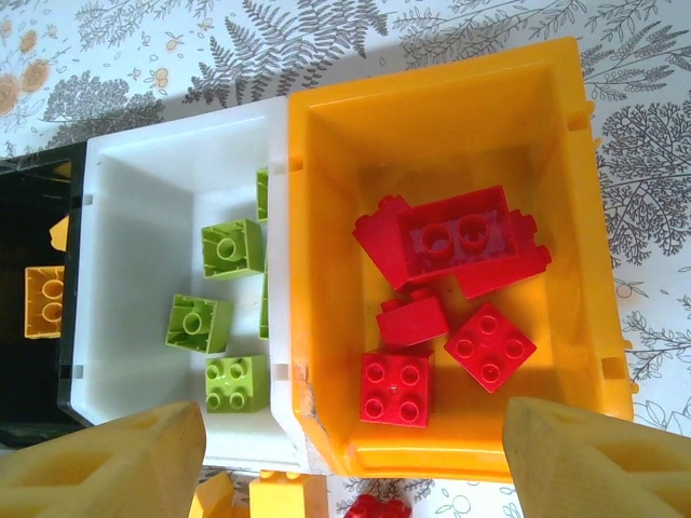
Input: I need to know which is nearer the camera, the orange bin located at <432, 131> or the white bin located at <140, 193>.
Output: The orange bin
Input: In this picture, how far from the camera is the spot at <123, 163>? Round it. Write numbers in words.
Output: Twenty-three centimetres
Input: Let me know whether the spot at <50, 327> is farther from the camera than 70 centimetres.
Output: No
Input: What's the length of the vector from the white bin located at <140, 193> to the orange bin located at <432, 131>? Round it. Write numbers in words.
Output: Seventeen centimetres
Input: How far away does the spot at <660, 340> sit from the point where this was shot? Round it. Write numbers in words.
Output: Twenty centimetres
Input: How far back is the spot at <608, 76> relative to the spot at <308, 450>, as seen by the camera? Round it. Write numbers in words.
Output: Three centimetres
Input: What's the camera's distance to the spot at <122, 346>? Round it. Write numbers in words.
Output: Twenty-three centimetres
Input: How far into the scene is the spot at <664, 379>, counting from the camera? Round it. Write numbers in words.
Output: Twenty centimetres
